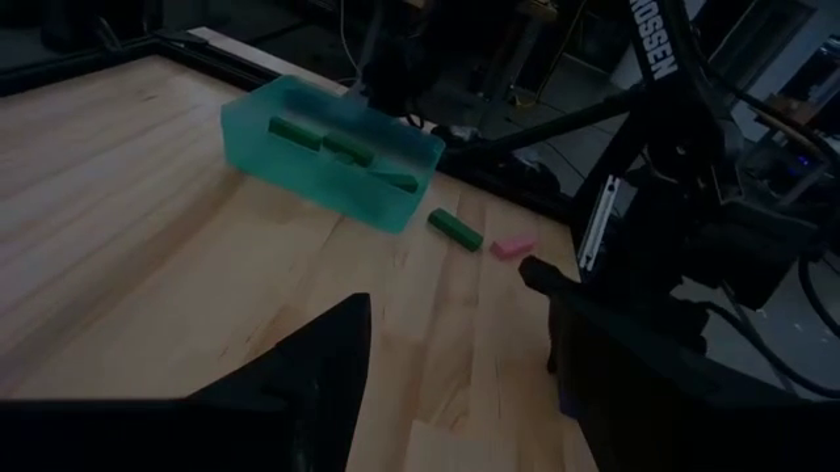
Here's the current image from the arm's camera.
Tell me how far the end effector's fingertips are from the teal tray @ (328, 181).
My estimate: 41.7 cm.
